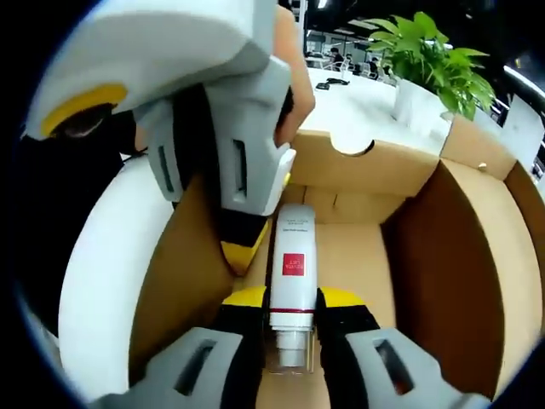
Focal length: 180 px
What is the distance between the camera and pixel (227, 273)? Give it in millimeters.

It's roughly 114 mm from the lens.

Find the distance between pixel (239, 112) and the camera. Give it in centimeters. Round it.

Somewhere near 5 cm.

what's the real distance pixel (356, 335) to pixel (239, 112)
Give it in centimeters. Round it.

My estimate is 9 cm.

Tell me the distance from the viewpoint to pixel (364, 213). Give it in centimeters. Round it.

Around 15 cm.

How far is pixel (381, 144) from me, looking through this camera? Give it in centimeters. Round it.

Roughly 10 cm from the viewpoint.

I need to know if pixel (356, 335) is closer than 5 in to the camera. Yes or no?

Yes.

